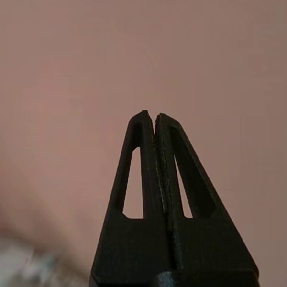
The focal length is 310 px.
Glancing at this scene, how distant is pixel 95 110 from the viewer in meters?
0.37

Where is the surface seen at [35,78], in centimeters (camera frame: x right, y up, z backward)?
(-16.2, 9.7, -45.4)

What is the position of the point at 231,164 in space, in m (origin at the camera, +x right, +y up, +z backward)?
(0.073, -0.017, -0.258)

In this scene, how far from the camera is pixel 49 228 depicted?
0.57 metres

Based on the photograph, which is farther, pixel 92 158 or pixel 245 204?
pixel 92 158

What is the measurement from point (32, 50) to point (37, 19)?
4.4cm

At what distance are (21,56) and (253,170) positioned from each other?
1.267 feet

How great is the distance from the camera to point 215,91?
0.26m

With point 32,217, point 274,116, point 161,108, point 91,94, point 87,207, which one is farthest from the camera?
point 32,217

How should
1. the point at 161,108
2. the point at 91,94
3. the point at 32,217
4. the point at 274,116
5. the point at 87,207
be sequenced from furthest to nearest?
the point at 32,217, the point at 87,207, the point at 91,94, the point at 161,108, the point at 274,116

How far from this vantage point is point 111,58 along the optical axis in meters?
0.34

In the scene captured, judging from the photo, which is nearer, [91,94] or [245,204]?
[245,204]

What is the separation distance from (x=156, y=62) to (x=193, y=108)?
0.07 meters

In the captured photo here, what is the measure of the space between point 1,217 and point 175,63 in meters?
0.68

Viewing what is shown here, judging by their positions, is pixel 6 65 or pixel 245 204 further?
pixel 6 65

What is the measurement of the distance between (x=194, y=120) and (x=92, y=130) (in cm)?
15.9

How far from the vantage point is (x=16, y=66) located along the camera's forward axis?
19.23 inches

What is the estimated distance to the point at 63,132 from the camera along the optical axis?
0.44 metres

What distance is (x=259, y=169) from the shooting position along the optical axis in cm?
25.3

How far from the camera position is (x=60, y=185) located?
49.6 cm

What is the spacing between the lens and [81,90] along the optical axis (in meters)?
0.38

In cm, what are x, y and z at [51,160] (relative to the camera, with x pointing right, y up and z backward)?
(-15.1, -2.7, -49.6)

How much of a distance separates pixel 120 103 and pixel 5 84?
309mm
